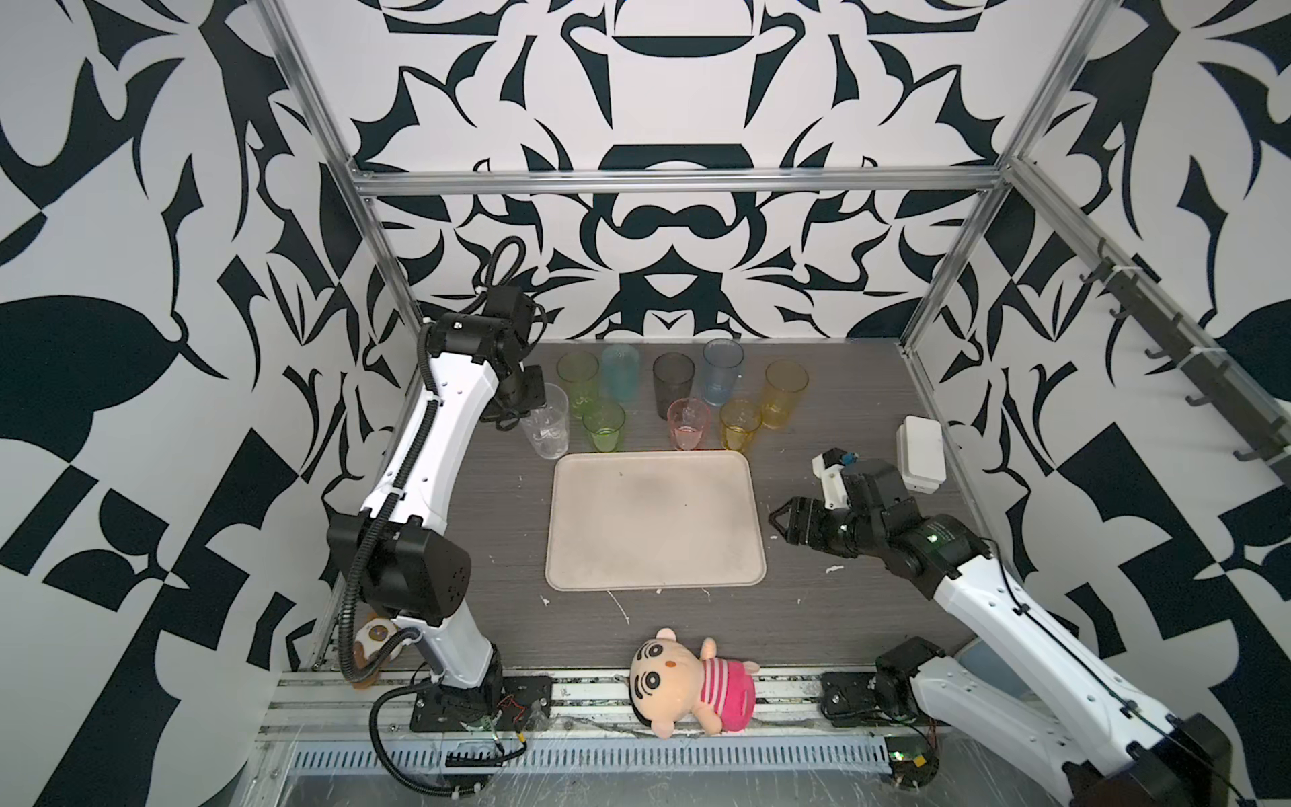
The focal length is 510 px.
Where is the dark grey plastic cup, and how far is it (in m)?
(673, 372), 1.015 m
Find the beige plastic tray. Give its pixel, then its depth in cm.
(653, 519), 94.1 cm
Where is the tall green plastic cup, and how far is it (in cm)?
(579, 371), 100.1 cm
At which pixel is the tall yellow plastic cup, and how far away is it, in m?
(785, 380), 0.989 m
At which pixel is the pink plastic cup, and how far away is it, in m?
(689, 421), 1.063 m
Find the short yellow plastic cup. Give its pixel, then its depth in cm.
(739, 419), 104.6 cm
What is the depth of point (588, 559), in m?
0.893
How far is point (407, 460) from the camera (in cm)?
47.2
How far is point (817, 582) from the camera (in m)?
0.873
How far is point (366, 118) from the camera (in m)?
0.891
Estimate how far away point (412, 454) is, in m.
0.475
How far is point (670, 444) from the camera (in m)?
1.044
